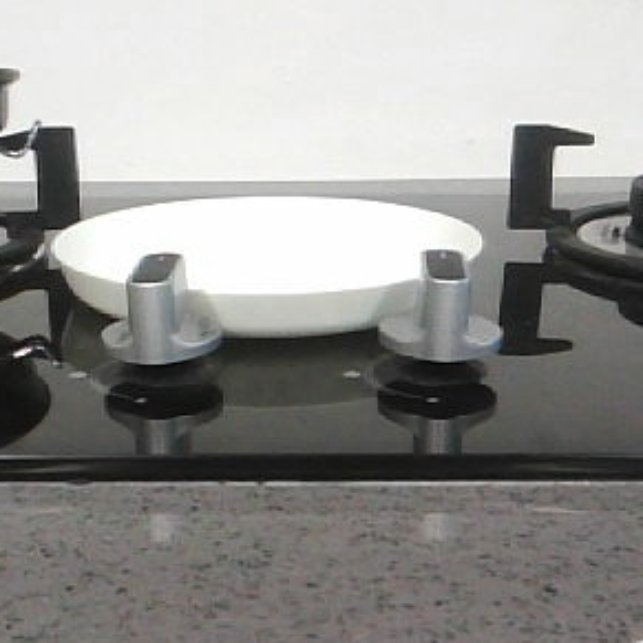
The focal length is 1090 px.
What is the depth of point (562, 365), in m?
0.831
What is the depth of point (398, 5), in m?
0.741
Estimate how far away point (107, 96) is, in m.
0.769
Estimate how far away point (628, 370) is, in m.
0.835
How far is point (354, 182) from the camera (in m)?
0.784
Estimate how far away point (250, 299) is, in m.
0.388
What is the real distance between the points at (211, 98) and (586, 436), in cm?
38.3
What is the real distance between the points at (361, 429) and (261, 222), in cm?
32.9
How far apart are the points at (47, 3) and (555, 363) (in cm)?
45.0
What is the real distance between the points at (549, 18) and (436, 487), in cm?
55.8
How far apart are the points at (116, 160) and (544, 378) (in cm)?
36.0
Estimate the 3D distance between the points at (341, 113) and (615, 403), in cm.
30.4
